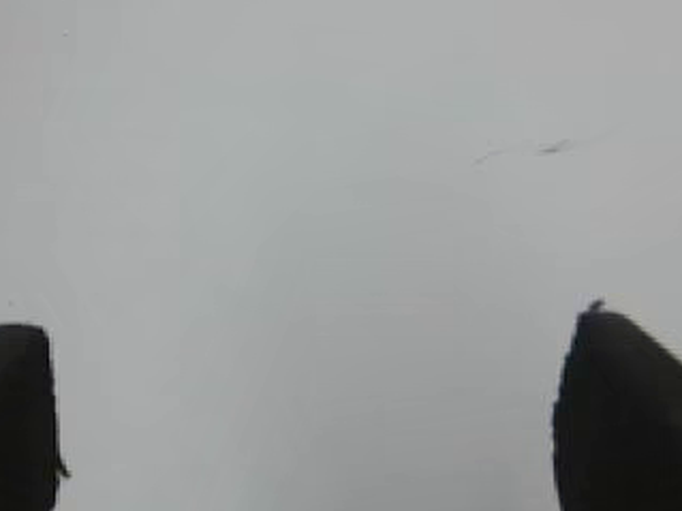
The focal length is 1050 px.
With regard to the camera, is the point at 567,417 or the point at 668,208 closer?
the point at 567,417

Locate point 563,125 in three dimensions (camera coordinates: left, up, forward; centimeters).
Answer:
(-8.7, 5.1, 41.0)

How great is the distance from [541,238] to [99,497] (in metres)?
0.178

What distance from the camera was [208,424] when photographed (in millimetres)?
350

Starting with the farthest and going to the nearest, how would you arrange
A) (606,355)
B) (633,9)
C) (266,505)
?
(633,9) > (266,505) > (606,355)

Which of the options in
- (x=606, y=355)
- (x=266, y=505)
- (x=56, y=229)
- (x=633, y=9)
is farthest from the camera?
(x=633, y=9)

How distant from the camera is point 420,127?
1.343 feet

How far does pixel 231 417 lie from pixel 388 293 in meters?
0.070

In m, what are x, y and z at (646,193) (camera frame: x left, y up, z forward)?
(-0.114, 0.023, 0.394)

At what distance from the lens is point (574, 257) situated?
38.1 cm

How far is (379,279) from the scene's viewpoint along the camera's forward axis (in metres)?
0.376

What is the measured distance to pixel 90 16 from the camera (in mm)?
436

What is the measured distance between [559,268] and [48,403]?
28.4 cm

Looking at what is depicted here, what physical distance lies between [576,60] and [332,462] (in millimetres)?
195

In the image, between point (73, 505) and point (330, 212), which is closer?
point (73, 505)

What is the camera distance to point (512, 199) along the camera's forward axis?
0.393 meters

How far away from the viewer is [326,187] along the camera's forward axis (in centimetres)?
39.5

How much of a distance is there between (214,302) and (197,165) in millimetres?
59

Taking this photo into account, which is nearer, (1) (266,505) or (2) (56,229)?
(1) (266,505)

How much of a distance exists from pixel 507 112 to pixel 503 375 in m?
0.111

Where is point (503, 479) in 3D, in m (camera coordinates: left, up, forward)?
(-0.052, -0.071, 0.342)

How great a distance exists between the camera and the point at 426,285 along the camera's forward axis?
0.376 m

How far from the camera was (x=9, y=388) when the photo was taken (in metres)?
0.103
